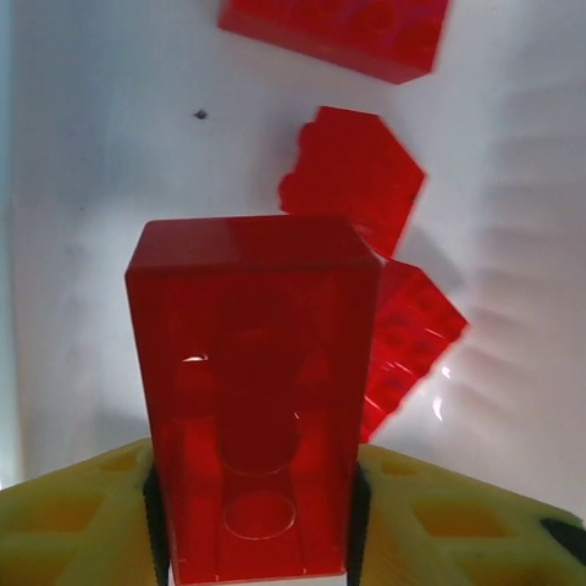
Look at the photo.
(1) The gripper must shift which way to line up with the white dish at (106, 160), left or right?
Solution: left
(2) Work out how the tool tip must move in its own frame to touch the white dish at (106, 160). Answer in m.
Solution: left: 0.045, up: 0.044 and forward: 0.074
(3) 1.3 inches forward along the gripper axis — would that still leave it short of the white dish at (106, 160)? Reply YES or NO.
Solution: YES.
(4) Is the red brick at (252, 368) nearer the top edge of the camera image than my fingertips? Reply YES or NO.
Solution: YES.
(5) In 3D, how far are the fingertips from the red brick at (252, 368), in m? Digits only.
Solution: 0.033
